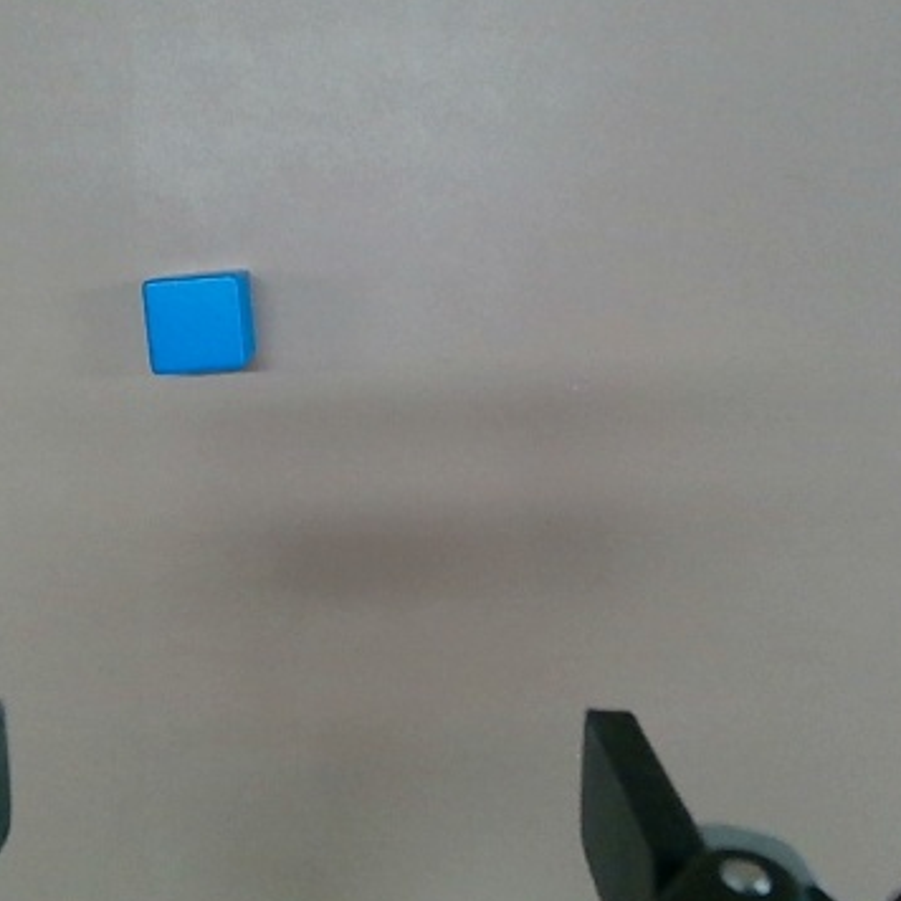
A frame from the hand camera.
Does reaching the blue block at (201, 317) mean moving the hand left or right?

Left, I think.

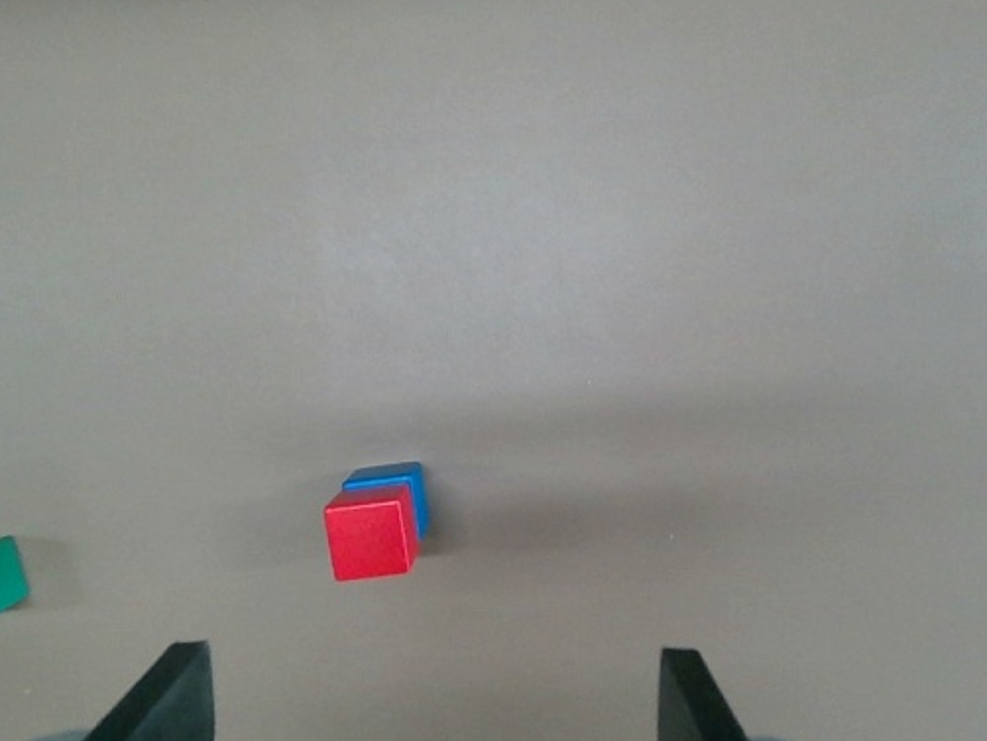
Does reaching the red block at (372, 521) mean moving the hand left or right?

Left, I think.

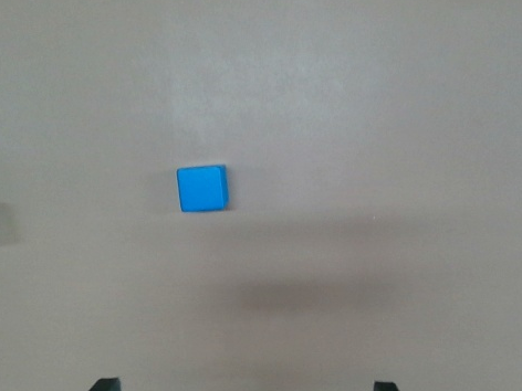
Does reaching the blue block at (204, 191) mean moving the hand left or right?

Left, I think.

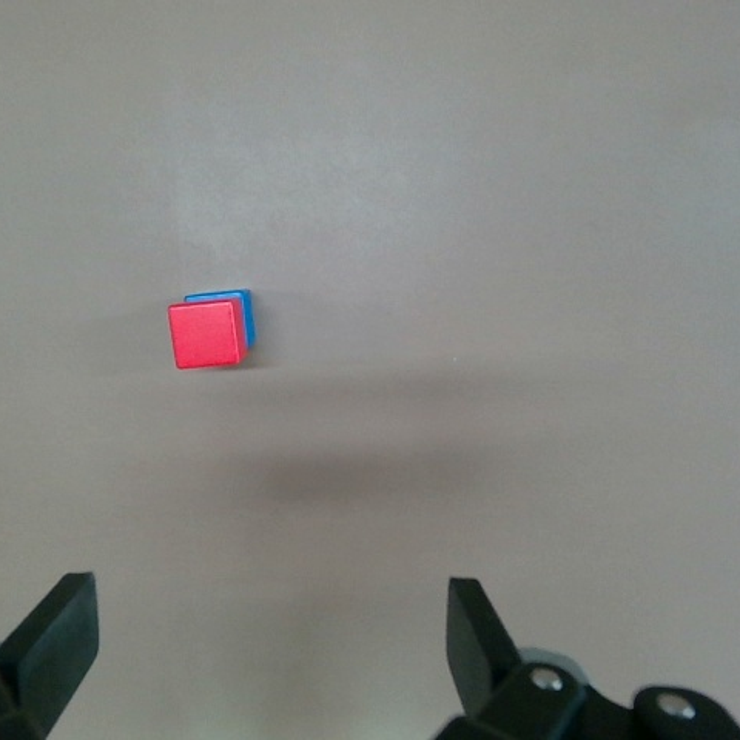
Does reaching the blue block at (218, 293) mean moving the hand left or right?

Left, I think.

